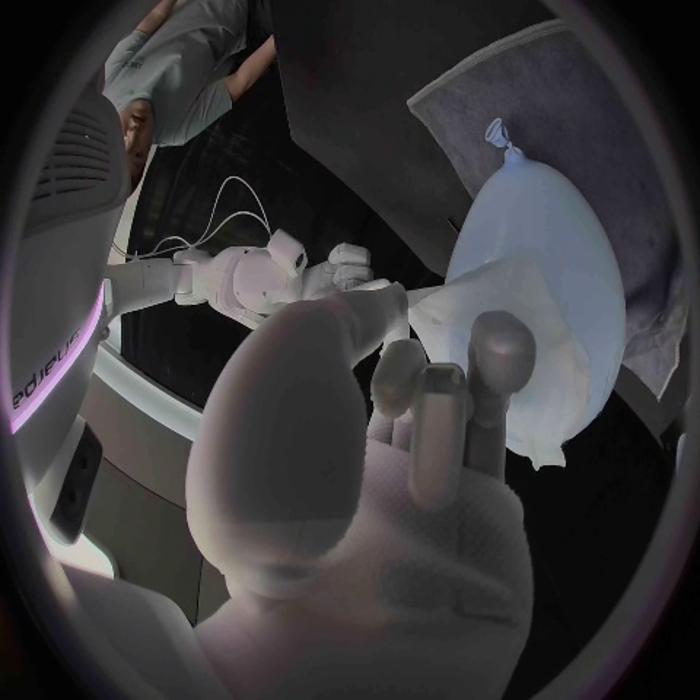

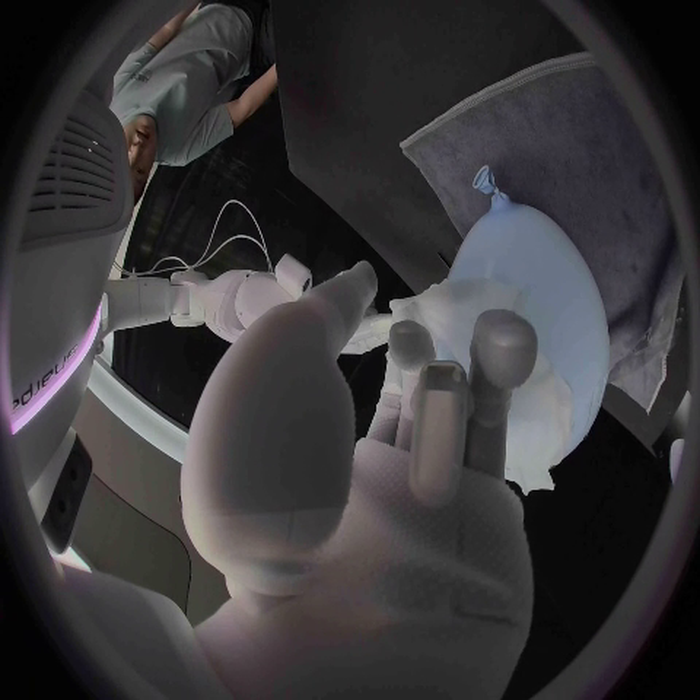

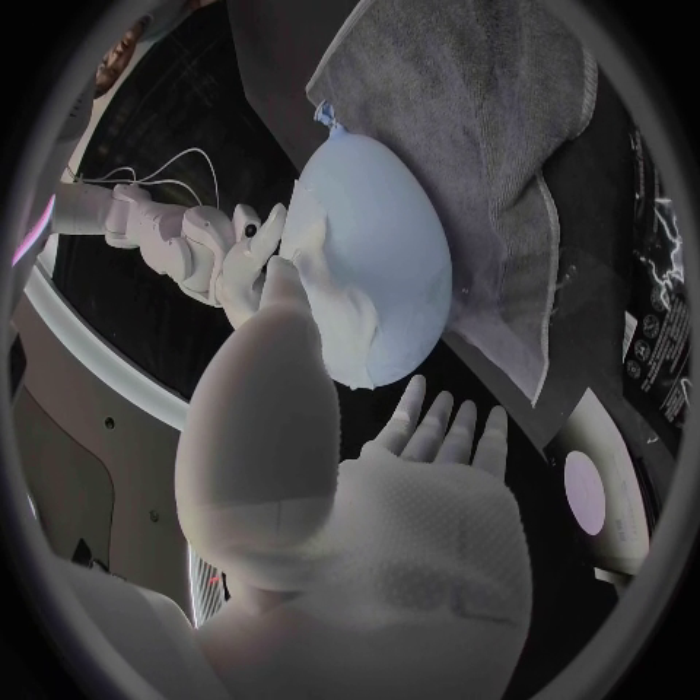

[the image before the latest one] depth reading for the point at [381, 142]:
197 millimeters
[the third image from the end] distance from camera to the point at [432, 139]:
175 millimeters
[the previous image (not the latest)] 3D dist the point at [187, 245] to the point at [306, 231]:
686 millimeters
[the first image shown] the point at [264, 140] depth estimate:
727 millimeters
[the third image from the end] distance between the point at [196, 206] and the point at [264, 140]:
453 millimeters
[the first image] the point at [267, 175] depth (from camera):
811 millimeters
